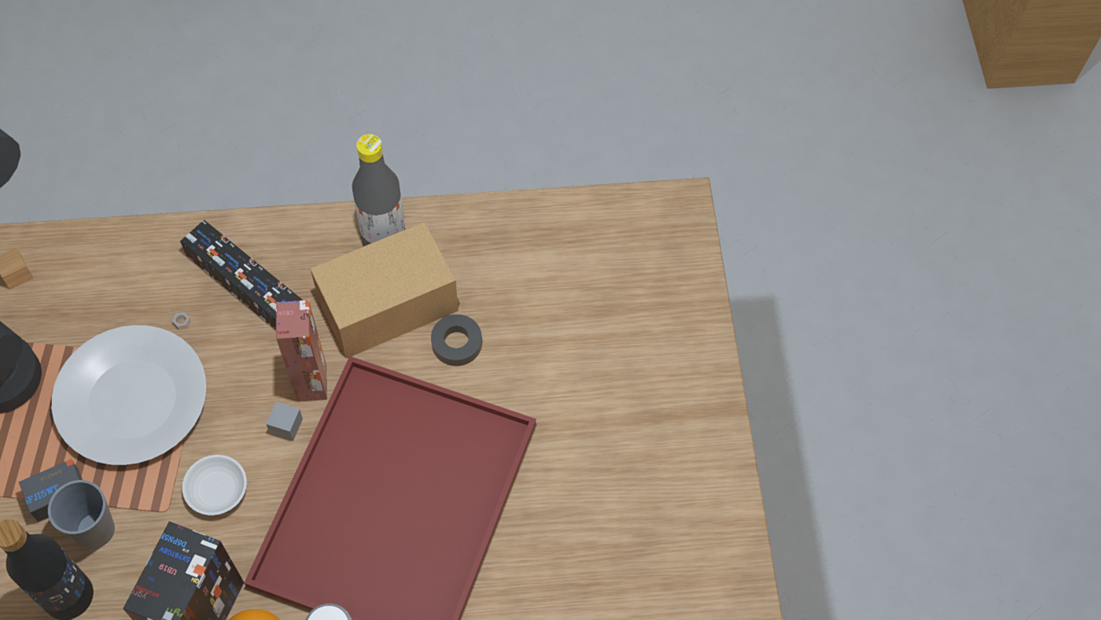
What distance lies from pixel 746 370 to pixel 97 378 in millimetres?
1383

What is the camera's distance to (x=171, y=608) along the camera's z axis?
1.553 meters

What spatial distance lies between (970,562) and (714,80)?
115.8cm

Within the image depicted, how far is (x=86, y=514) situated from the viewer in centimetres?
175.4

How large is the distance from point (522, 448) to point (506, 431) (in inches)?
1.48

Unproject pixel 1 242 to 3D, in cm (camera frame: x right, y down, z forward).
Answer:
(-73.5, -9.0, 193.5)

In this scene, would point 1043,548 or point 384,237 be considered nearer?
point 384,237

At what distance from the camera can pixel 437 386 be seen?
6.014 ft

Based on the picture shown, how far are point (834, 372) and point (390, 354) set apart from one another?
1.232m

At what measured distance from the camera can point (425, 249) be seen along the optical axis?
184.5 centimetres

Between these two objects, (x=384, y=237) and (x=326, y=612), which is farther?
(x=384, y=237)

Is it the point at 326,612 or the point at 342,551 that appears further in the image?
the point at 342,551

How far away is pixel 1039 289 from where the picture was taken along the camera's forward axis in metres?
2.930

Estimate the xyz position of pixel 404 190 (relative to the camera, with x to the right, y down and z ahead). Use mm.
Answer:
(-303, -248, 3005)

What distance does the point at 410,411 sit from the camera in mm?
1832

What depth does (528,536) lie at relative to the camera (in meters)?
1.763

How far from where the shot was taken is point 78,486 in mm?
1701
